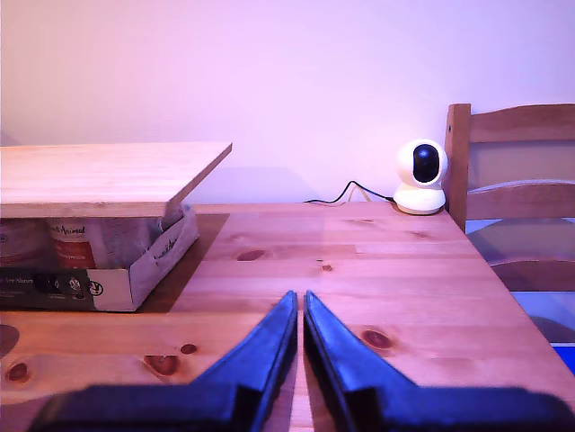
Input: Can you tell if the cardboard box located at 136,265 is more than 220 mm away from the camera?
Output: yes
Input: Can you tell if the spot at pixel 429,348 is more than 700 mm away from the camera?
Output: no
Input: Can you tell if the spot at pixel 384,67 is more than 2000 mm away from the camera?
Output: no
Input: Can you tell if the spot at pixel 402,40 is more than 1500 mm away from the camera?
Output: no
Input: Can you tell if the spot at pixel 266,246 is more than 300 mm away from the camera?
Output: yes
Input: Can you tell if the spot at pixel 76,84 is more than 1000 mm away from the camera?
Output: no
